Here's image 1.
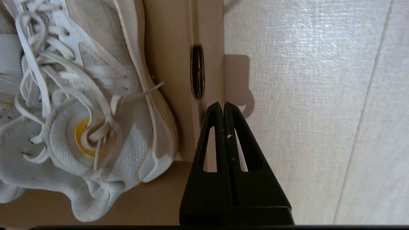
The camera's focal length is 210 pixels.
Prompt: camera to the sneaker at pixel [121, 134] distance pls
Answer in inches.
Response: 7.3

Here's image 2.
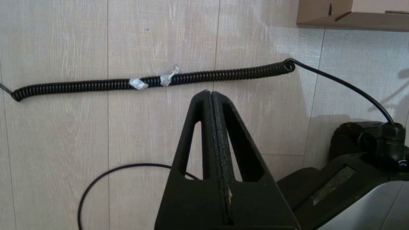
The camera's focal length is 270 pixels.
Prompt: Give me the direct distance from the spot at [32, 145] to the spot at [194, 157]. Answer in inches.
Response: 13.5

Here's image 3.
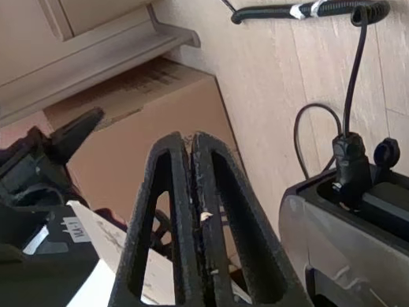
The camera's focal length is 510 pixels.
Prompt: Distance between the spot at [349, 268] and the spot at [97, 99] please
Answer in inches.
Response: 45.0

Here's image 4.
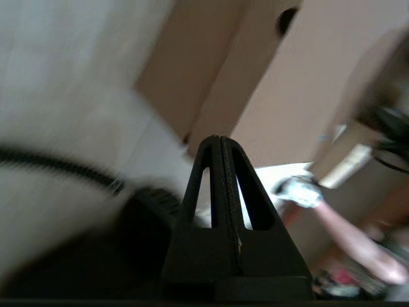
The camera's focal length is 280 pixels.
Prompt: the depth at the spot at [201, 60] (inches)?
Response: 11.5

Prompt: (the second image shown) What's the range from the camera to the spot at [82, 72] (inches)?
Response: 20.0

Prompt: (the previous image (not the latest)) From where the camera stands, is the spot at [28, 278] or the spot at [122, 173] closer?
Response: spot at [28, 278]

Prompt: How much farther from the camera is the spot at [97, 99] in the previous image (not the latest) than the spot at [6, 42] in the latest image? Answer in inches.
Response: 48.6

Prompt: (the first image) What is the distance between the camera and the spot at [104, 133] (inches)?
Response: 7.1

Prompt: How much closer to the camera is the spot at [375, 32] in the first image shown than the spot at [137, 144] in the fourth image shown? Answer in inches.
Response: 10.4

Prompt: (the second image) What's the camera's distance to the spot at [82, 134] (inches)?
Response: 20.9

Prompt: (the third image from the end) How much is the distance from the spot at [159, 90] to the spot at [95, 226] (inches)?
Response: 13.8

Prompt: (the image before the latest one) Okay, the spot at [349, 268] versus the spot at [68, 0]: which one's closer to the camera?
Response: spot at [349, 268]

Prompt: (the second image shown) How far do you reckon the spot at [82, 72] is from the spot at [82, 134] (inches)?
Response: 5.0

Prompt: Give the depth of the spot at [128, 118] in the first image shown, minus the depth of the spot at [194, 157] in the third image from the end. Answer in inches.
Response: -15.0

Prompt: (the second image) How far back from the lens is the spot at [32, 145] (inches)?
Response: 20.9

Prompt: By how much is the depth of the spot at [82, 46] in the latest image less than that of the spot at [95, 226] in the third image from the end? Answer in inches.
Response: 11.8

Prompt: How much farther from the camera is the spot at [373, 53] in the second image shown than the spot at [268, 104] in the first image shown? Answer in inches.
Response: 11.5

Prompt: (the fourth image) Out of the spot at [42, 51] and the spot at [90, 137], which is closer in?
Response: spot at [42, 51]

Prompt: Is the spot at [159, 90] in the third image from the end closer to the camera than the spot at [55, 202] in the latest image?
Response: no

